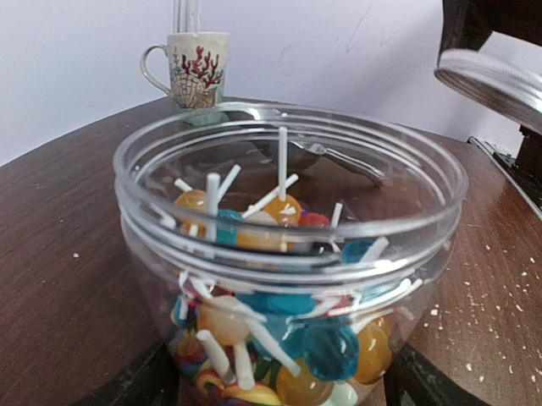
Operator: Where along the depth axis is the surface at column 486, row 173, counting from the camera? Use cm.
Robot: Somewhere near 35.4 centimeters.
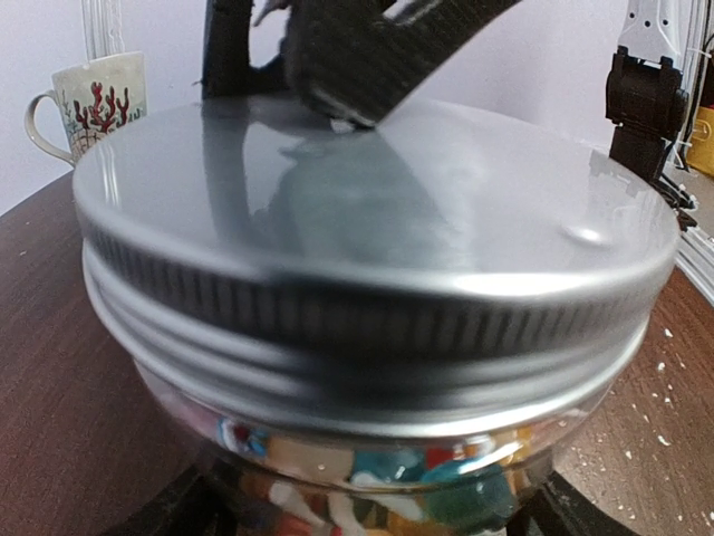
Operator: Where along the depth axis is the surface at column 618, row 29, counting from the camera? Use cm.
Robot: Somewhere near 42.3 centimeters.
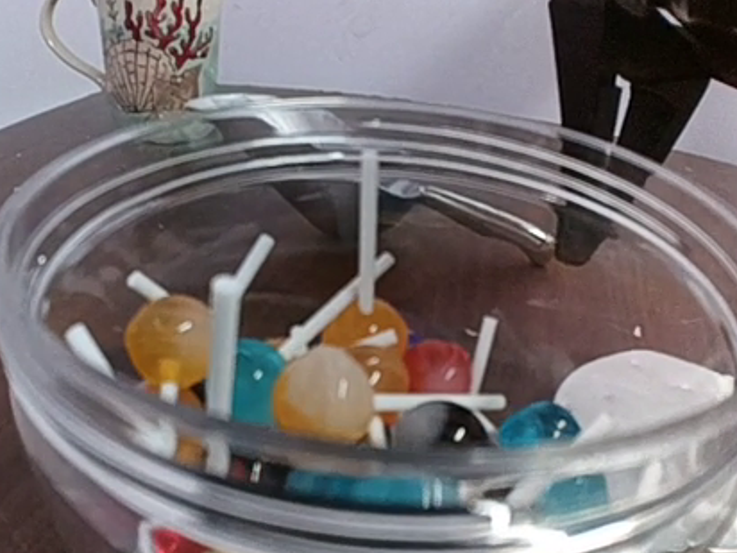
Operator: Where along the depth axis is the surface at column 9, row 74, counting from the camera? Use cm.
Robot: Somewhere near 49.9 centimeters.
